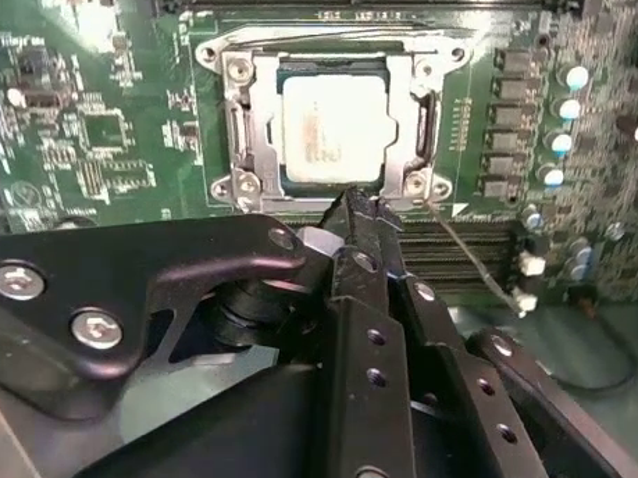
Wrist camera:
Give me the depth of pixel x=406, y=202.
[A] 23.8 centimeters [B] 50.2 centimeters
A
Based on this photo, what's the distance between pixel x=188, y=185 and pixel x=576, y=264?
[A] 38.4 centimeters [B] 3.8 centimeters [C] 17.7 centimeters [D] 8.2 centimeters
C
does pixel x=350, y=296 sit further than 20 centimeters away from the lens
[A] No [B] Yes
A
